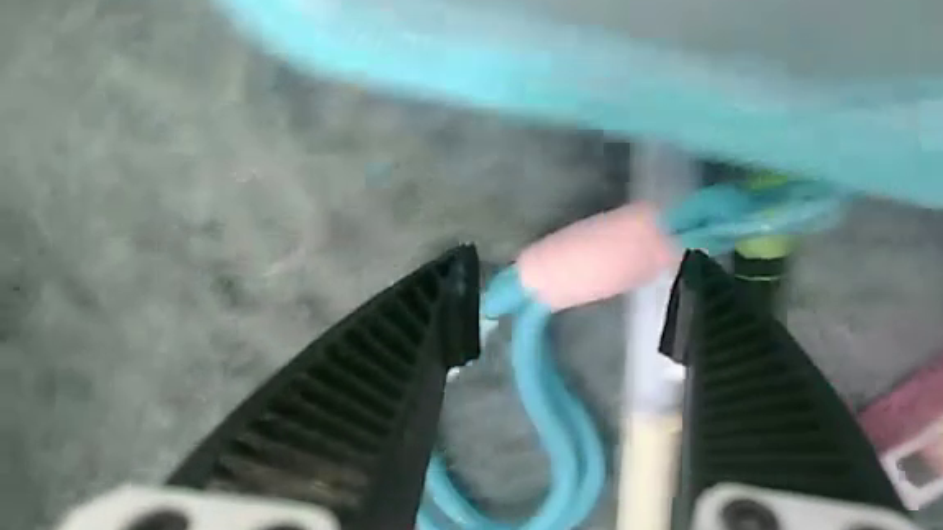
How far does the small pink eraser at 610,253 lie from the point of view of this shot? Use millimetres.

About 147 mm.

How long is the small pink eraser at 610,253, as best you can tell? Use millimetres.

About 32 mm.

